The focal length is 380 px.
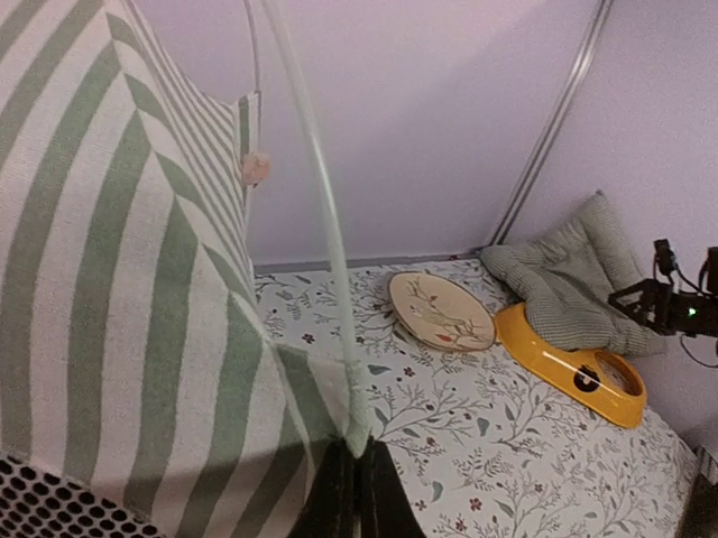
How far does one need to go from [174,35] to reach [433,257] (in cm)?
66.5

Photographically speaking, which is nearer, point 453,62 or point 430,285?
point 453,62

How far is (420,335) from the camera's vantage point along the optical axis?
1.790ft

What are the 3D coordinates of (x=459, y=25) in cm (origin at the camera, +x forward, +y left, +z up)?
(51.6, -16.6, 38.2)

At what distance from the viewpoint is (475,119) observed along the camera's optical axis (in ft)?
2.177

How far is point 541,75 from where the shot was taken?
68.1 cm

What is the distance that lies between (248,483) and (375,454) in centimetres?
3.8

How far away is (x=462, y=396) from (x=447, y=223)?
42.4 cm

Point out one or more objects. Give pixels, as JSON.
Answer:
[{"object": "striped wall", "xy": [125, 337]}, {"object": "white pole", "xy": [328, 193]}]

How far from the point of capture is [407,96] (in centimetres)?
55.7

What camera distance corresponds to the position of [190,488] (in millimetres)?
87

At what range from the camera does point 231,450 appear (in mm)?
89

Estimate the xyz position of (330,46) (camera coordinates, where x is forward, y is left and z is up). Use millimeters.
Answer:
(444, 33, 284)

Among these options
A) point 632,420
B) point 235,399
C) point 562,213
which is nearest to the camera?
point 235,399

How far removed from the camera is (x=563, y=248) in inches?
30.53

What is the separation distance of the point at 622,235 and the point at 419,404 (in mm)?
607

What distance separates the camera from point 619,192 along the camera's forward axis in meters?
0.698

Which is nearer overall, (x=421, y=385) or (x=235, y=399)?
(x=235, y=399)
